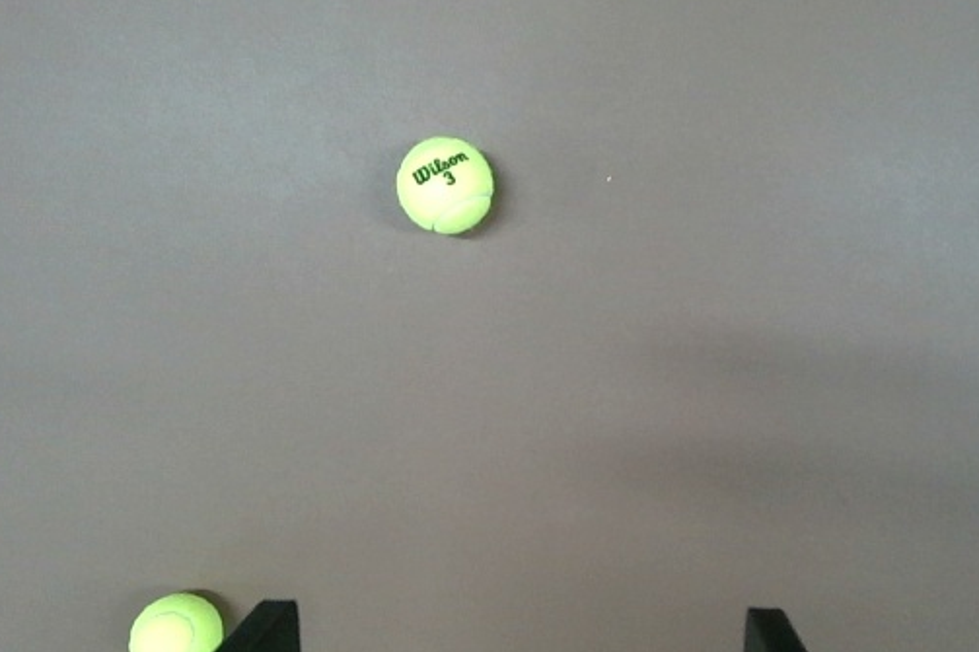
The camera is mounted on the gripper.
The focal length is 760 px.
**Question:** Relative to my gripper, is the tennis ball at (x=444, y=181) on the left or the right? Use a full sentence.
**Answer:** Measured against the claw, the tennis ball at (x=444, y=181) lies left.

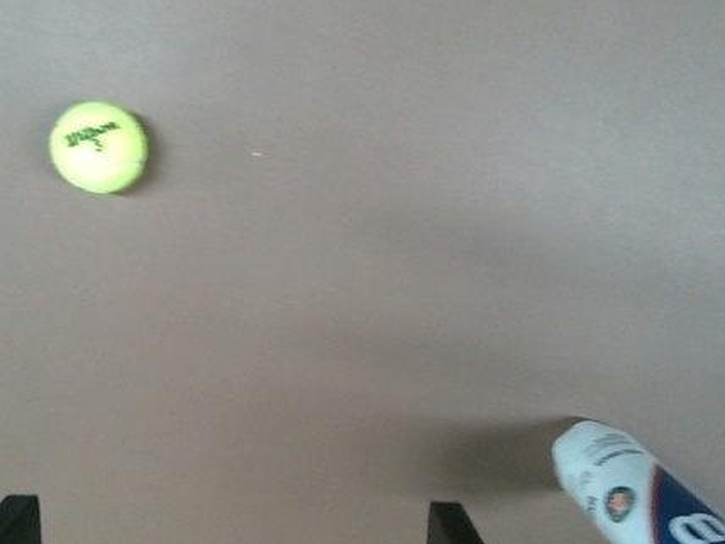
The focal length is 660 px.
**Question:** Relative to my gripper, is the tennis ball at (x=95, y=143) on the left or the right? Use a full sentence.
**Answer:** Measured against the claw, the tennis ball at (x=95, y=143) lies left.

